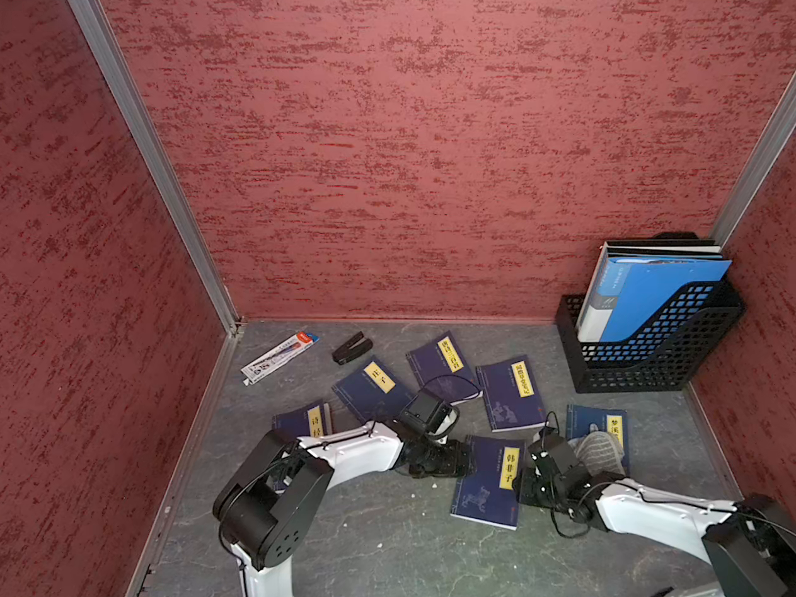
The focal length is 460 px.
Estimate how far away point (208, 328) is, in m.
1.173
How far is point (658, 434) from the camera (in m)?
1.025
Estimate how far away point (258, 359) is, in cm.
113.9
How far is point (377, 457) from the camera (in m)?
0.642
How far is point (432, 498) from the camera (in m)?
0.923
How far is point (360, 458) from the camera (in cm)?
59.8
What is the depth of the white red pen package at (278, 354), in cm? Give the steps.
Endpoints: (243, 377), (313, 332)
True size: about 20.6 cm
Size in pixels = sqrt((313 - 243)^2 + (377 - 332)^2) = 83 px
Depth = focal length * true size / size in pixels = 460 * 20.6 / 83 = 114.2 cm
